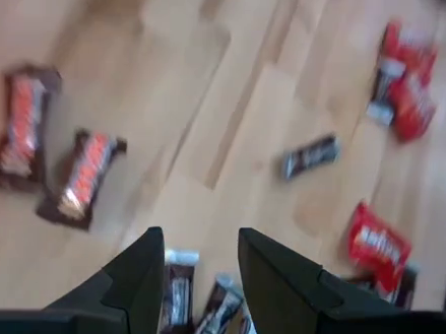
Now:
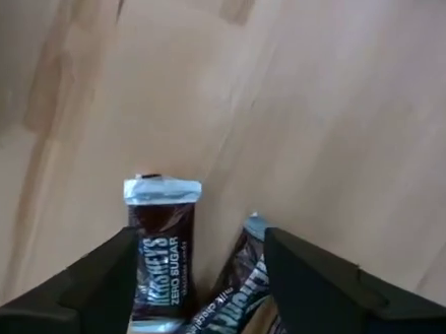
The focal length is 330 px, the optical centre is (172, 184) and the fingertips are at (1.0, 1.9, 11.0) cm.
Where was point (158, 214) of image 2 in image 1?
[179, 268]
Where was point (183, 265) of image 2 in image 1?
[189, 299]
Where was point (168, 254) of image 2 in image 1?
[183, 291]
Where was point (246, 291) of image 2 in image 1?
[221, 313]
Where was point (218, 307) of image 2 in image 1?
[208, 322]
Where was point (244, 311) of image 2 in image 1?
[220, 327]
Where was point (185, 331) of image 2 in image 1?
out of view
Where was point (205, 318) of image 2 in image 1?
[201, 331]
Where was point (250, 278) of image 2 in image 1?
[222, 304]
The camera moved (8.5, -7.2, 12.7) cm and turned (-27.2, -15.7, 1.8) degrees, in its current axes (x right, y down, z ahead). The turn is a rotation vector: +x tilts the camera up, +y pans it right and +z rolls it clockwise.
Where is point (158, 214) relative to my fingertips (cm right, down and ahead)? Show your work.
Same point in image 1: (179, 268)
Lens distortion: small
With the camera's turn undone = (179, 268) rotated by (27.2, 15.7, -1.8) degrees = (274, 106)
Disparity in x = 274 - 158 = 116 px
Pixels from centre = 274 - 172 = 102 px
Depth = (focal length · move right - pixels from centre · move ahead) / disparity = (330 · 8.5 - 102 · 12.7) / 116 = (2805 - 1295.4) / 116 = 1509.6 / 116 = 13.0 cm
Right of the camera = (x - centre x) · depth / focal length = (158 - 172) · 13.0 / 330 = -0.6 cm
Down from the camera = (y - centre y) · depth / focal length = (214 - 184) · 13.0 / 330 = 1.2 cm
Offset = (right, down, depth) - fingertips = (-0.6, 1.2, 13.0) - (1.0, 1.9, 11.0) = (-1.6, -0.7, 2.0) cm
Would closing now pinch that exact spot? no
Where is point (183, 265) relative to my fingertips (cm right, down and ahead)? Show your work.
Same point in image 1: (189, 299)
Lens distortion: small
With the camera's turn undone = (189, 299) rotated by (27.2, 15.7, -1.8) degrees = (283, 136)
Disparity in y = 136 - 265 = -129 px
Pixels from centre = 136 - 184 = -48 px
Depth = (focal length · move down - pixels from centre · move ahead) / disparity = (330 · (-7.2) - (-48) · 12.7) / (-129) = (-2376 - (-609.6)) / (-129) = -1766.4 / (-129) = 13.7 cm
Right of the camera = (x - centre x) · depth / focal length = (183 - 172) · 13.7 / 330 = 0.5 cm
Down from the camera = (y - centre y) · depth / focal length = (265 - 184) · 13.7 / 330 = 3.4 cm
Offset = (right, down, depth) - fingertips = (0.5, 3.4, 13.7) - (1.0, 1.9, 11.0) = (-0.5, 1.5, 2.7) cm
Would closing now pinch that exact spot? no
